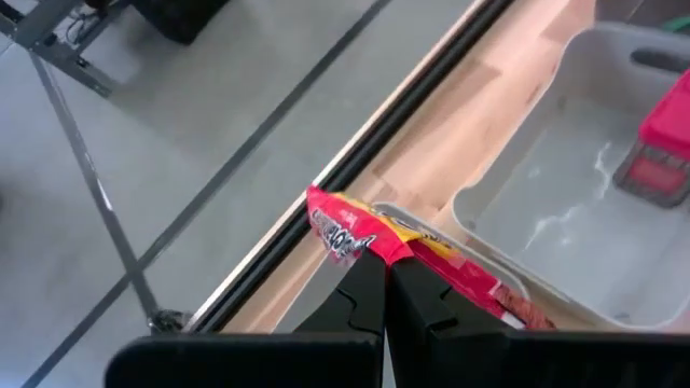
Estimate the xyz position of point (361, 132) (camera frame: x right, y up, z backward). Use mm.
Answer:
(16, 75, -400)

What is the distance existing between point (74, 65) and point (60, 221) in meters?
1.121

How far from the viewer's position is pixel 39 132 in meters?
2.688

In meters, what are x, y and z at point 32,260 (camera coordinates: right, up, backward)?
(-1.903, -0.380, -2.084)

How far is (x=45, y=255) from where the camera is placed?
2053 mm

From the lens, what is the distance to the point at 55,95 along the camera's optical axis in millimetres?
2830

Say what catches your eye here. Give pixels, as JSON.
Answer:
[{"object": "packet", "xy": [453, 268]}]

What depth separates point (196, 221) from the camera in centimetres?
168.3

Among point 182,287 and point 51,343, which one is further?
point 51,343

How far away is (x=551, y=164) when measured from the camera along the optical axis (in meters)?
0.314

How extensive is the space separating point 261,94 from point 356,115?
62.1cm

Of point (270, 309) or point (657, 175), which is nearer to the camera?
point (657, 175)

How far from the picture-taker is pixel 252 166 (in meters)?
1.684

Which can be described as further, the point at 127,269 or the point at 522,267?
the point at 127,269

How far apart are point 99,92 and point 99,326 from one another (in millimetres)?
1730

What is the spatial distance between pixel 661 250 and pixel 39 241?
2.854 m

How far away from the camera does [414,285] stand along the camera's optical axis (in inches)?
3.01

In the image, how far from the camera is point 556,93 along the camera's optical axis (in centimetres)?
30.1
